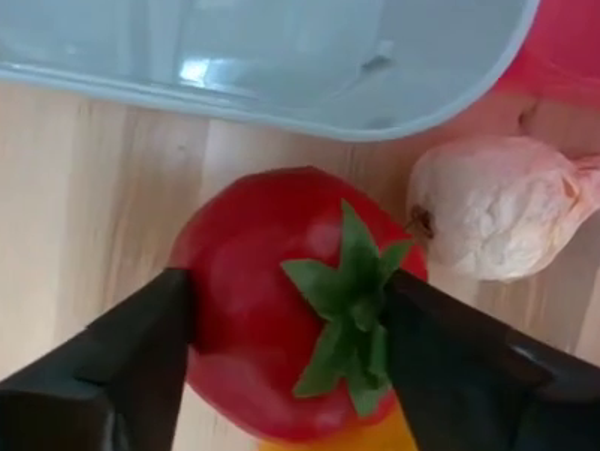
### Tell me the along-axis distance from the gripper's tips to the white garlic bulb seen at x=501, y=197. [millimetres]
roughly 13 millimetres

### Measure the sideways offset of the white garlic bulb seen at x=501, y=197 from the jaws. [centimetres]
5.3 centimetres right

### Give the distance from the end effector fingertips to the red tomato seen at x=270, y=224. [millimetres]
roughly 19 millimetres

